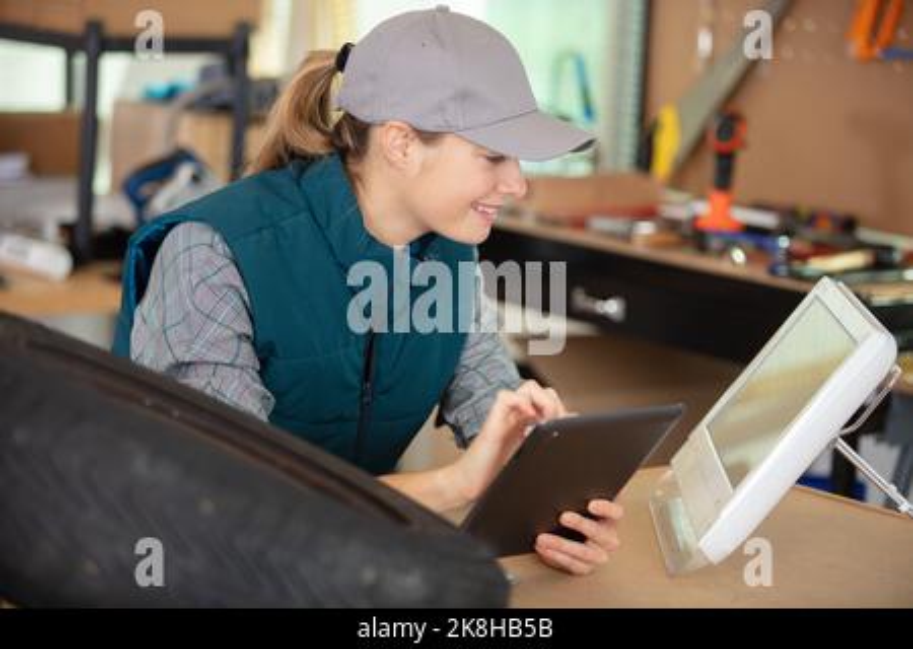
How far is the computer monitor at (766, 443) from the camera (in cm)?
146.1
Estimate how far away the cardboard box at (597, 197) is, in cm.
339.8
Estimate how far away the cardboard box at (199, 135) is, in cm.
344.5
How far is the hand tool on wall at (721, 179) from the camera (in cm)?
311.7
